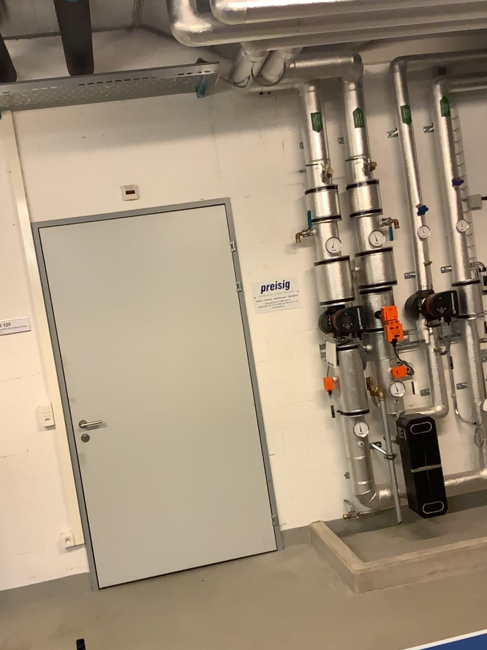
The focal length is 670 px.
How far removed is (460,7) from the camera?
292 cm

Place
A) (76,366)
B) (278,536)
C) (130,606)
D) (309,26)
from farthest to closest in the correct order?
1. (278,536)
2. (76,366)
3. (130,606)
4. (309,26)

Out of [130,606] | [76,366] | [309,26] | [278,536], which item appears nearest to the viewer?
[309,26]

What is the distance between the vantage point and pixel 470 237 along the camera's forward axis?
14.7 ft

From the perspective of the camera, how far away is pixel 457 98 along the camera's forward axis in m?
4.45

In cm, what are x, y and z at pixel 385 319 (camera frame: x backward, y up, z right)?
(-407, 3, 85)

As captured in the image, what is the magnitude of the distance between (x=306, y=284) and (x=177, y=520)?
1.68m

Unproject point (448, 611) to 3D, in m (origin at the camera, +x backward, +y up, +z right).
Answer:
(-3.15, -1.35, 0.96)

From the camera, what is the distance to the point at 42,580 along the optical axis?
13.1 feet

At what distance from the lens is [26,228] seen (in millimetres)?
3913

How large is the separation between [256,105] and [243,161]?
14.2 inches

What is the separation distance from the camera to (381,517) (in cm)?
432

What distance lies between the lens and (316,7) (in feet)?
8.76

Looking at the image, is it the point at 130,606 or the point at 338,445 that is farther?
the point at 338,445

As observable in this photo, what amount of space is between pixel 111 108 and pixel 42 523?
8.32 ft

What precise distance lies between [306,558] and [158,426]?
120 cm

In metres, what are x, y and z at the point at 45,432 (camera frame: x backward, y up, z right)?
(-3.95, -0.64, -1.19)

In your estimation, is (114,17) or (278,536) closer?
(114,17)

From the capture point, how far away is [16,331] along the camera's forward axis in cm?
392

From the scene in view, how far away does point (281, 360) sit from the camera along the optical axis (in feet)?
13.9

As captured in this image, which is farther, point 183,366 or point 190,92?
point 183,366

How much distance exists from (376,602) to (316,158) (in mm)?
2576

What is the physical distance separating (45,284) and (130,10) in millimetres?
1598
